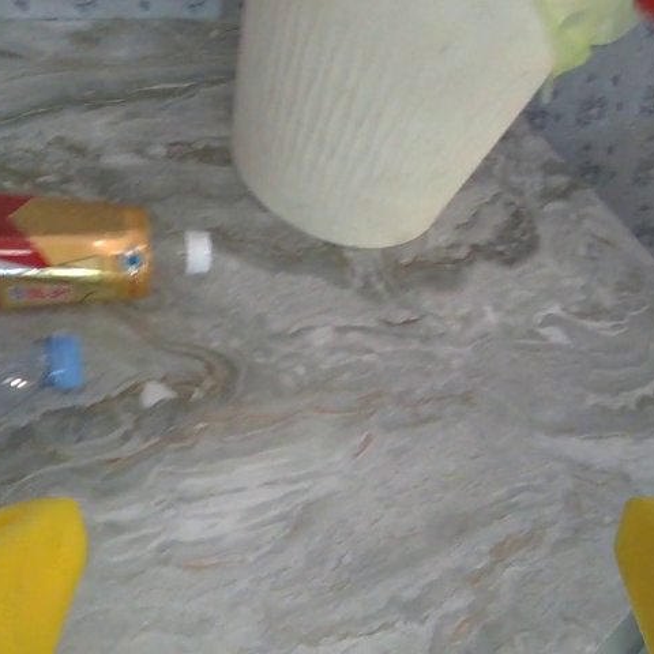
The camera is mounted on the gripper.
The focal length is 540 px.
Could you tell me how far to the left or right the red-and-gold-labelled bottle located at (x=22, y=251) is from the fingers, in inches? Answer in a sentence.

Seen from the wrist camera, the red-and-gold-labelled bottle located at (x=22, y=251) is offset from the fingertips by 7.6 inches left.

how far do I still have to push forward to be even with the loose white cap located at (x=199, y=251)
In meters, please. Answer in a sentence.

Ignoring sideways offset, the loose white cap located at (x=199, y=251) is ahead of the fingertips along the approach axis by 0.290 meters.

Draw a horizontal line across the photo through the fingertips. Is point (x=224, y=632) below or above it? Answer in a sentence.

In the photo, point (x=224, y=632) is below the fingertips.

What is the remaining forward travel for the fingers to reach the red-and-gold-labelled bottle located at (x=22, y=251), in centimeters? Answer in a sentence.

Moving straight along its axis, the tool tip reaches the level of the red-and-gold-labelled bottle located at (x=22, y=251) after 23.1 centimeters.

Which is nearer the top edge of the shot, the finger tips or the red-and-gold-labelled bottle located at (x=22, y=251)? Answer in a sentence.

The red-and-gold-labelled bottle located at (x=22, y=251) is closer to the top edge than the finger tips.

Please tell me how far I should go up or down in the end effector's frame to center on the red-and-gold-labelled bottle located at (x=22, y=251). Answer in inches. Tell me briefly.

It's 0.9 inches down in the gripper's frame.

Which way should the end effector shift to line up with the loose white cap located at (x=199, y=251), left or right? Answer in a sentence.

The side of the gripper that the loose white cap located at (x=199, y=251) is on is the left.

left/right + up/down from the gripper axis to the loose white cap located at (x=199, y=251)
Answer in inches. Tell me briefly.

The gripper should go 4.1 inches left and 1.6 inches down.

